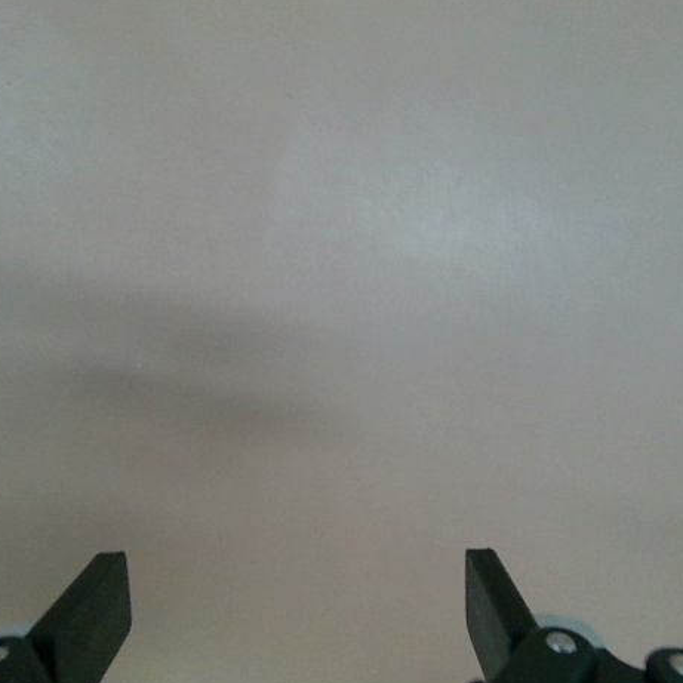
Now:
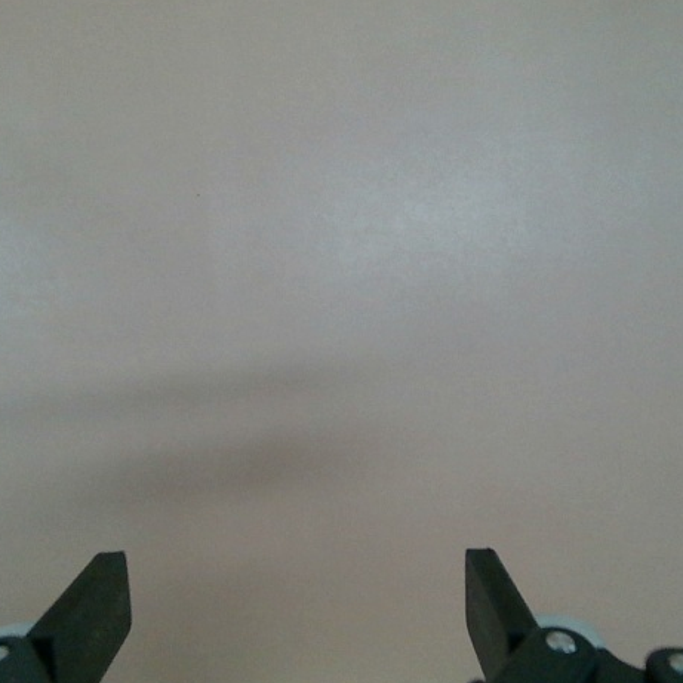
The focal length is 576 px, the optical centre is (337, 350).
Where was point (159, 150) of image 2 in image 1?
[265, 25]
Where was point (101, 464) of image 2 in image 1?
[64, 365]
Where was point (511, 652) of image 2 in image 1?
on the gripper
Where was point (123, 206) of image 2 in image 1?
[198, 76]
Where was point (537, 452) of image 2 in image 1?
[556, 523]
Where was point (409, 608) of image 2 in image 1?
[353, 642]
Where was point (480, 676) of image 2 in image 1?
on the gripper
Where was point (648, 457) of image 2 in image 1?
[670, 569]
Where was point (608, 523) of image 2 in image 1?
[600, 625]
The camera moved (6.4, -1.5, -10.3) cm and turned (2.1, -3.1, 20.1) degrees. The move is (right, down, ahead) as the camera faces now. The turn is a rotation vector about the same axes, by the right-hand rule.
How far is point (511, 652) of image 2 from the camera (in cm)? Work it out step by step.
Same point in image 1: it moves with the camera, so can't triangulate
Depth by eye ≈ 11.5 cm
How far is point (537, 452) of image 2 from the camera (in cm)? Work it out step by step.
Same point in image 1: (556, 523)
Lens distortion: small
Corrected for the turn = (556, 523) rotated by (-2.1, 3.1, -20.1) degrees = (646, 456)
Parallax in x = 646 - 537 = 109 px
Pixels from centre = 646 - 337 = 309 px
Depth = (focal length × move right - pixels from centre × move ahead) / parallax = (576 × 6.4 - 309 × (-10.3)) / 109 = (3686.4 - (-3182.7)) / 109 = 6869.1 / 109 = 63.0 cm
